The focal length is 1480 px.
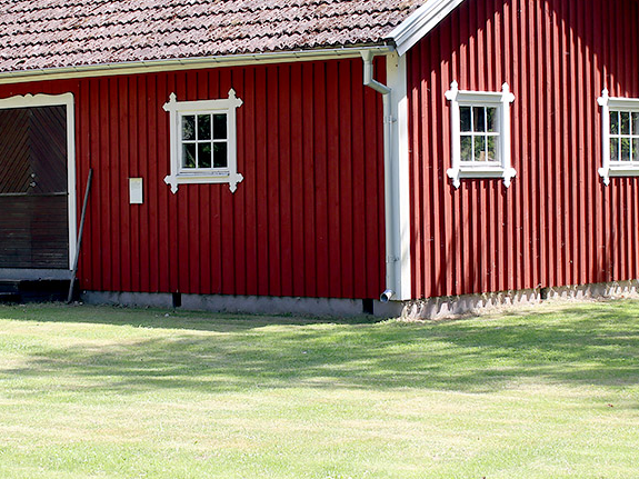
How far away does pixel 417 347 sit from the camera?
13.1 meters

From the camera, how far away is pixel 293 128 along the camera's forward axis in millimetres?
16155

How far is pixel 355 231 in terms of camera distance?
1577 centimetres

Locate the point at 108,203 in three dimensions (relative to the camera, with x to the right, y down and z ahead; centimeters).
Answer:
(-255, -43, 1781)

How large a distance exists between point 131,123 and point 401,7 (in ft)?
12.9

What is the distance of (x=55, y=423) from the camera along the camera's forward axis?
8859 millimetres

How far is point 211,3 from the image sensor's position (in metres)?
17.6

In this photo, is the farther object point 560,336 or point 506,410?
point 560,336

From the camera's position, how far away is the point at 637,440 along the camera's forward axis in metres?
8.16

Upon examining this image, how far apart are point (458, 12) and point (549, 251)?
319 centimetres

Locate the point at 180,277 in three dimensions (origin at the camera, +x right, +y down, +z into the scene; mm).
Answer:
(-1622, 441, 17226)

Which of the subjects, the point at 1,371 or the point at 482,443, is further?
the point at 1,371

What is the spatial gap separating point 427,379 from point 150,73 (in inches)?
293

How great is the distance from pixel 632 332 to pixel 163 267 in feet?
19.1

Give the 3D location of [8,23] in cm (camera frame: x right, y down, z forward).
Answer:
(-412, -285, 1937)

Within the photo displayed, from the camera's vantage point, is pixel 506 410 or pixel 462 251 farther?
pixel 462 251

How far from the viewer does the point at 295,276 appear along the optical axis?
16.3 m

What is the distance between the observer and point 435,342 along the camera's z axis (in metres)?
13.4

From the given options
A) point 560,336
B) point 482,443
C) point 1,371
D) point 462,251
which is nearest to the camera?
point 482,443

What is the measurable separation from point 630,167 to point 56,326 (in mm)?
7865

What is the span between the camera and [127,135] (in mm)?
17489

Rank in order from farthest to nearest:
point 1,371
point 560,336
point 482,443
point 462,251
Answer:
point 462,251 → point 560,336 → point 1,371 → point 482,443

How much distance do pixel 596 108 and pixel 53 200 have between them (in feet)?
22.5
